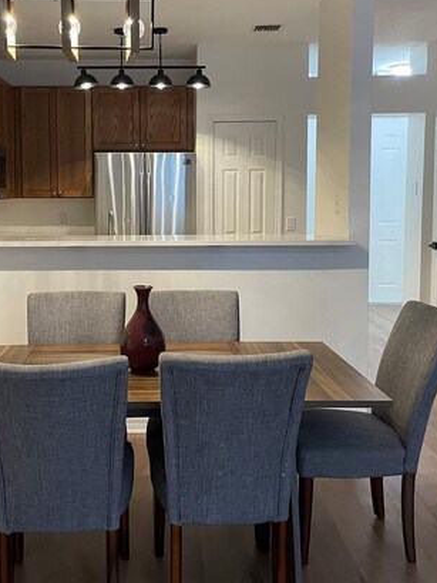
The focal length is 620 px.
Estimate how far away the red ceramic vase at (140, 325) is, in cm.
222.3
